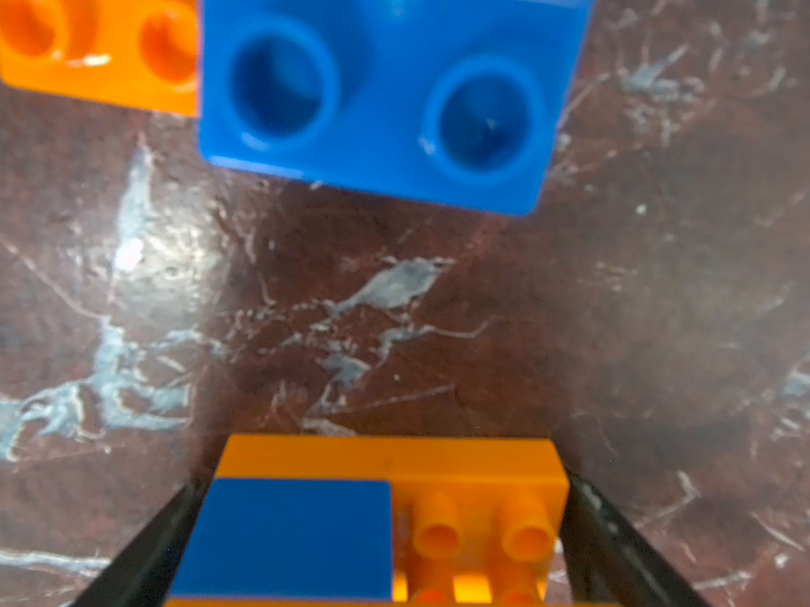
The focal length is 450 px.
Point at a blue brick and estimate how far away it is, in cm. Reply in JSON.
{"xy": [287, 539], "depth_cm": 6.9}
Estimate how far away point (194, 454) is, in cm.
9.2
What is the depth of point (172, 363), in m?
0.084
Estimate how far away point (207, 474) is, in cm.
9.4
